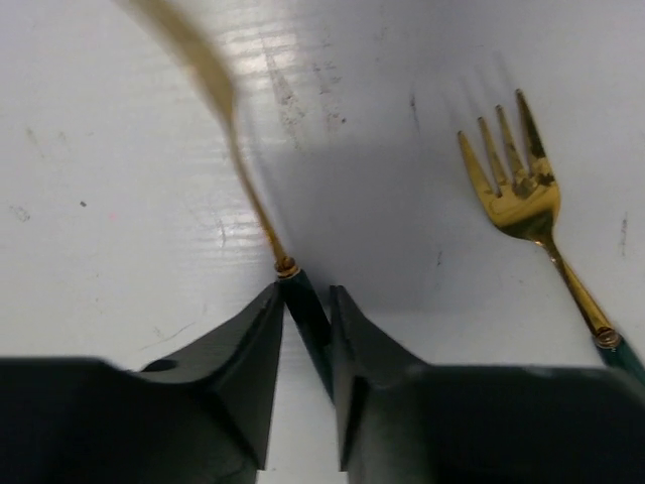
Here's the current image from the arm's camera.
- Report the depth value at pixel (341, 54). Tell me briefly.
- Approximately 114 millimeters.
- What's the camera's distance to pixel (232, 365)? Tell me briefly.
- Approximately 76 millimeters.
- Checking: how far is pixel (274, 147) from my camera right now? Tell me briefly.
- 127 millimeters, roughly.
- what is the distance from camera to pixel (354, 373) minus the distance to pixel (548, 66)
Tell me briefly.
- Something like -43 millimeters.
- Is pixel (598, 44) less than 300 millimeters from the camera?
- yes
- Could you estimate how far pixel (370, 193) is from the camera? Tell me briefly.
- About 132 millimeters.
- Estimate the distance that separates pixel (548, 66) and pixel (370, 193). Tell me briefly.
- Best guess: 63 millimeters.
